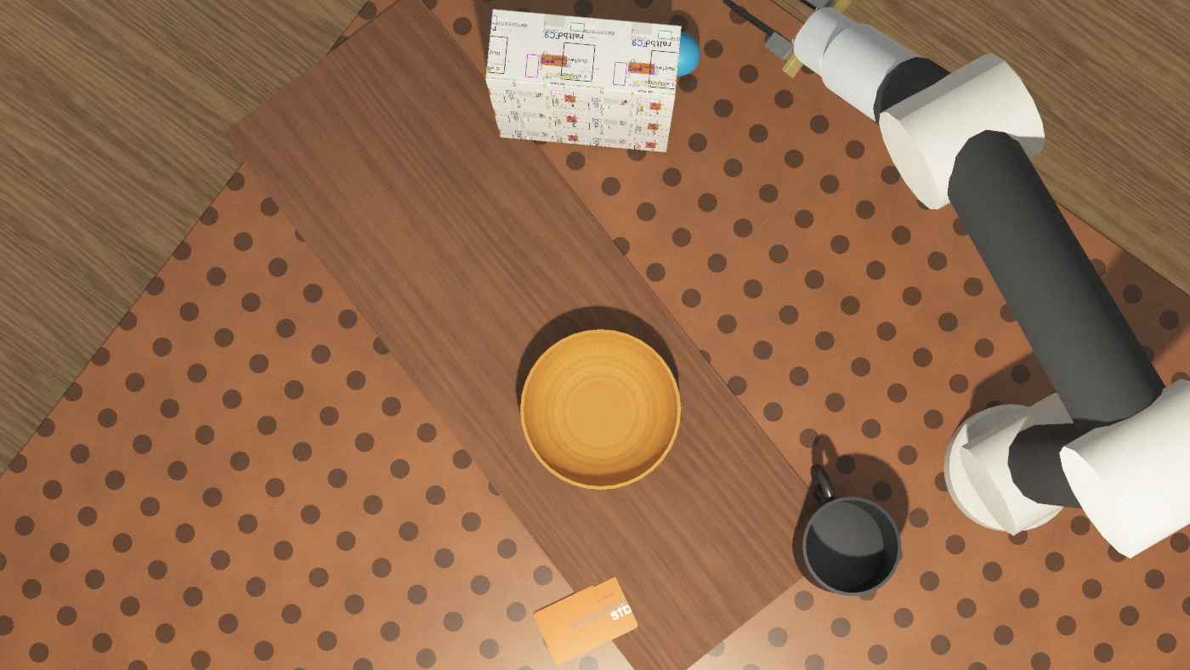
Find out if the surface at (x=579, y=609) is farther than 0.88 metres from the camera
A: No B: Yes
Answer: B
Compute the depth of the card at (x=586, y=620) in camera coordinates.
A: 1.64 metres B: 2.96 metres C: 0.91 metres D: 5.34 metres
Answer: A
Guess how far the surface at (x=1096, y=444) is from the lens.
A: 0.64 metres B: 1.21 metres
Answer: B
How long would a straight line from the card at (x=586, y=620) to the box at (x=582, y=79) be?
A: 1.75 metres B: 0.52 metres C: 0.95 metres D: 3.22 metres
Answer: B
